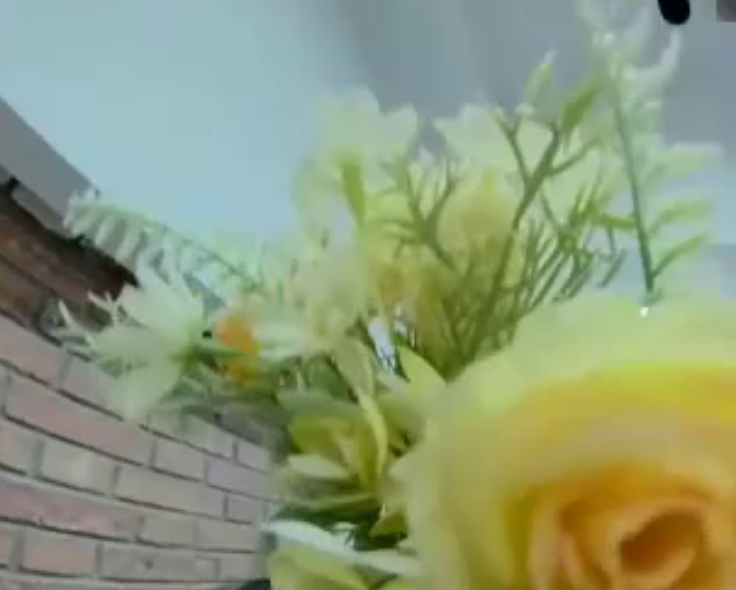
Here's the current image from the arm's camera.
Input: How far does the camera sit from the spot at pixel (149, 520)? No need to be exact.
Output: roughly 46 centimetres
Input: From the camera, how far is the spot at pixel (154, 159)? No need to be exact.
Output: roughly 51 centimetres
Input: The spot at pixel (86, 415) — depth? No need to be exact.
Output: roughly 44 centimetres
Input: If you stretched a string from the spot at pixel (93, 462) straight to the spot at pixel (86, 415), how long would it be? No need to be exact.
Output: roughly 7 centimetres
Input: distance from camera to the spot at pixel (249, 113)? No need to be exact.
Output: roughly 74 centimetres
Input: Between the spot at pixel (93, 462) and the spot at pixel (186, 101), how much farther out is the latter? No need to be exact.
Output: roughly 16 centimetres
